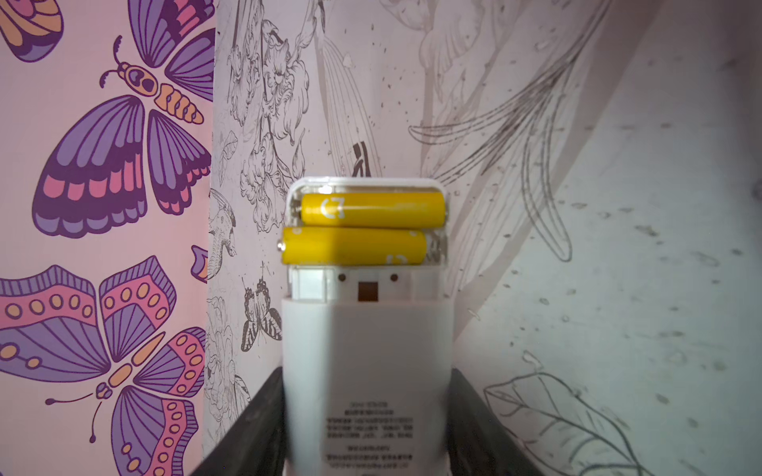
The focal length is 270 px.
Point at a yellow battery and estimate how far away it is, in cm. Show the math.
Location: (379, 210)
Endpoints: (301, 210), (445, 210)
Size in pixels = 445 - 301 = 144 px
True size ≈ 4.3 cm
Depth = focal length · true size / size in pixels = 270 · 4.3 / 144 = 8.1 cm
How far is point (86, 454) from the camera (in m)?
0.310
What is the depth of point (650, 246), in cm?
7.5
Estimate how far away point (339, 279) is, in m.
0.080
